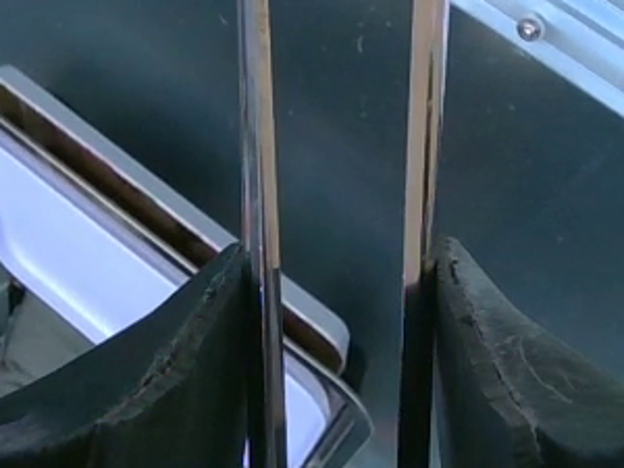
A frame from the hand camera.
So how far away from us is point <11, 231> in this picture, in mm? A rough figure will do. Don't use digits. Six hundred sixty-eight millimetres.
Are the camera and point <510, 148> less than 200 millimetres apart? Reply YES or NO. NO.
Next: point <15, 161> or point <516, 90>, which is closer to the camera? Point <516, 90>.
what's the real distance point <425, 419> to point <11, 231>
In mm, please. A rough figure will do. Don't use digits. Five hundred ninety-eight millimetres.
